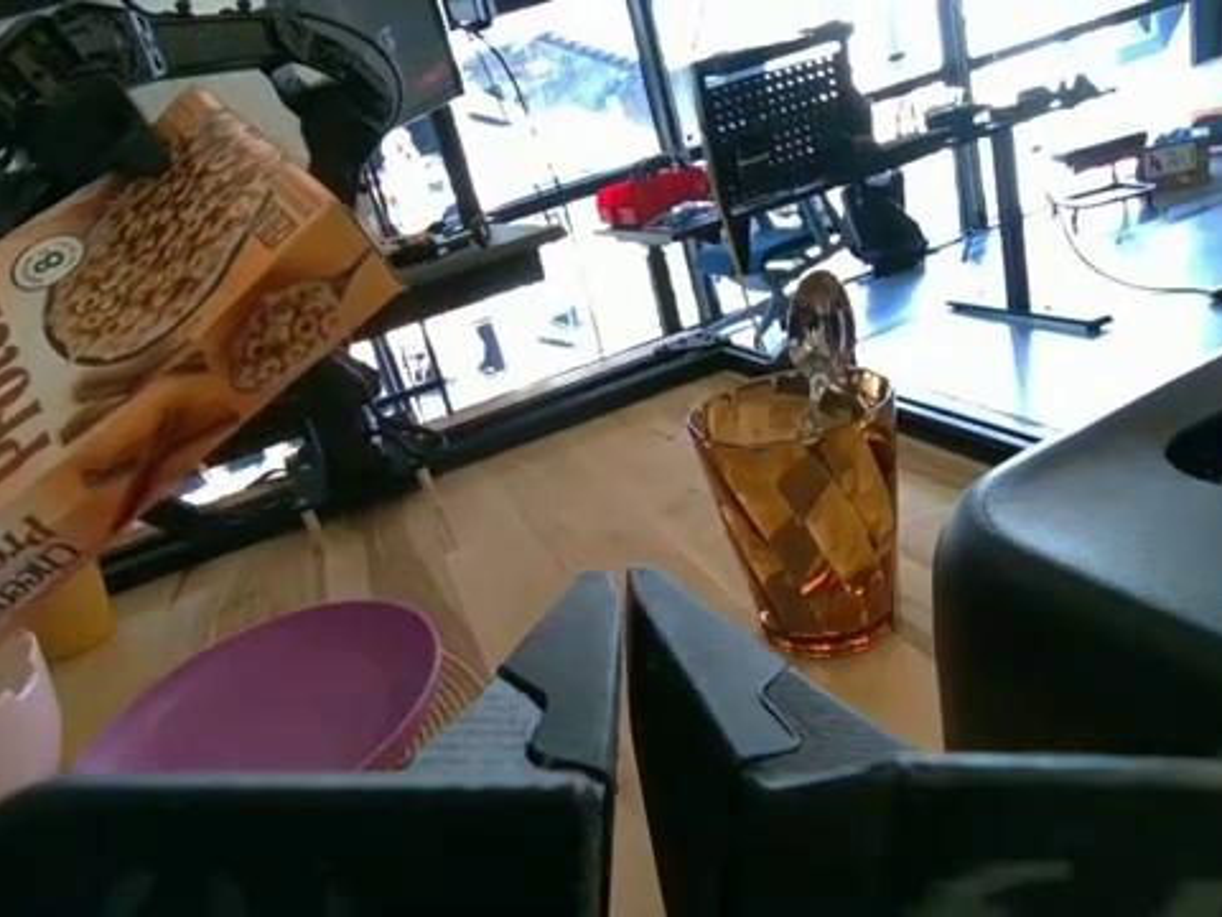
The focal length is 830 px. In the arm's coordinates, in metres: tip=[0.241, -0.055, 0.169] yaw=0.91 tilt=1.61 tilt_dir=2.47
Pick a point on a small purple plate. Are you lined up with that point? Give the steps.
Small purple plate: at (306, 696)
Going straight down, the gripper lands: below the image
Error right in the image: about -0.196 m
Error up in the image: about 0.292 m
Image right, in the arm's axes = (cos(yaw), sin(yaw)) = (cos(0.91), sin(0.91)) = (0.614, 0.790)
Image up, in the arm's axes = (-sin(yaw), cos(yaw)) = (-0.790, 0.614)
Move = error right * image right + error up * image up = -0.196 * (0.614, 0.790) + 0.292 * (-0.790, 0.614) = (-0.351, 0.024) m
Target = tip + move = (0.241, -0.055) + (-0.351, 0.024) = (-0.110, -0.031) m
Distance to move = sqrt((-0.351)^2 + 0.024^2) = 0.352 m
Lined up (within 0.02 m)? 0.352 >= 0.02, so no
